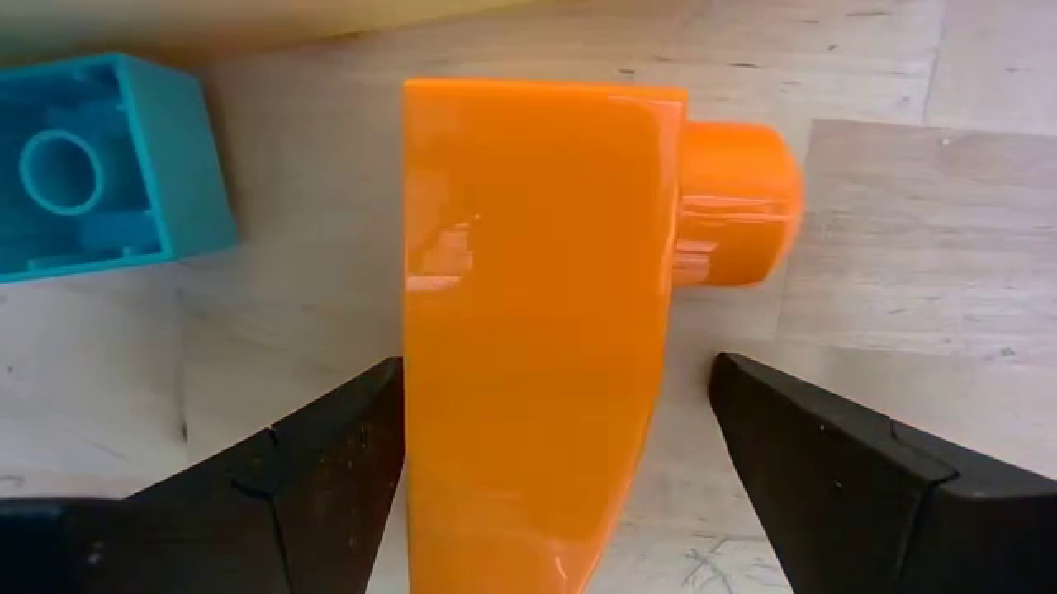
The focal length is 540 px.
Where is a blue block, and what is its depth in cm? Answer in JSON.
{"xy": [111, 182], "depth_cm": 8.5}
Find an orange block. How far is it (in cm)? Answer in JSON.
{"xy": [585, 198], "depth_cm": 7.2}
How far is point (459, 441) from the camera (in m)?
0.08
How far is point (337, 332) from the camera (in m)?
0.11
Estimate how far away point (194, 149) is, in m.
0.09
